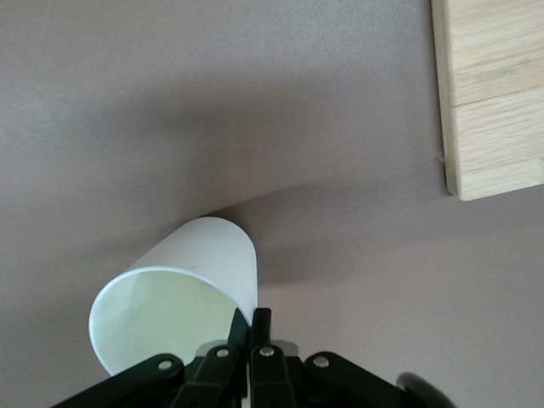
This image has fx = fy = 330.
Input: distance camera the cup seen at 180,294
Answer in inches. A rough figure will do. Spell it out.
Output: Eight inches
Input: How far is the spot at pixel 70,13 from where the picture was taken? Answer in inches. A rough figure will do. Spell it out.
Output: Seven inches
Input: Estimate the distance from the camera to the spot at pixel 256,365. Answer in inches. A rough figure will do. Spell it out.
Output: Four inches
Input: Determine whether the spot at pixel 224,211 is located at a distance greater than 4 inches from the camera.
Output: Yes
